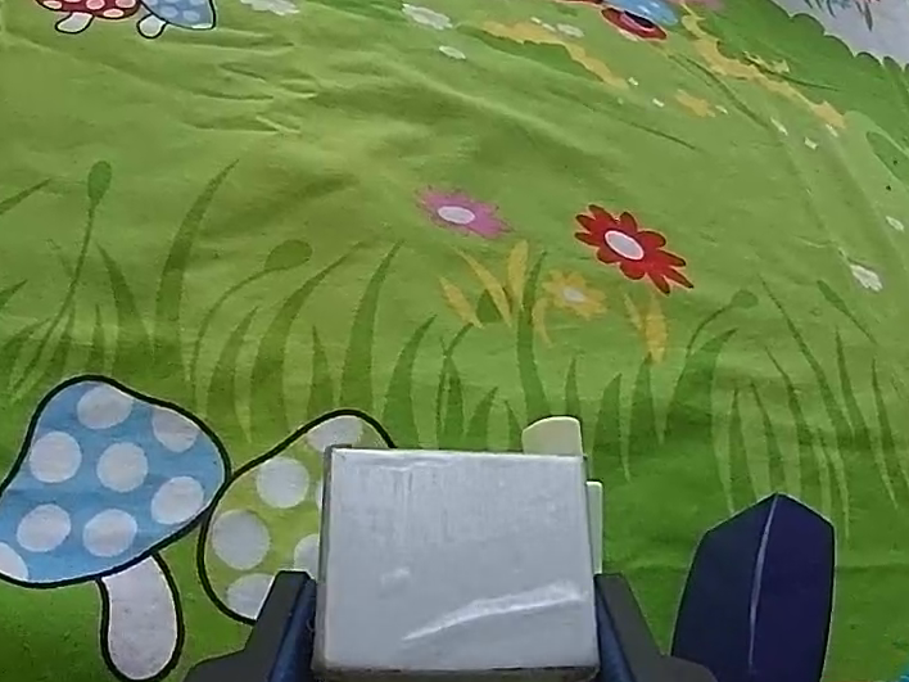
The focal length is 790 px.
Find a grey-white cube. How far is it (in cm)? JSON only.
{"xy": [462, 576], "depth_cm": 10.8}
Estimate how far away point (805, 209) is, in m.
0.305
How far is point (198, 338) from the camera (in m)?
0.171
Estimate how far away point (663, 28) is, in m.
0.360
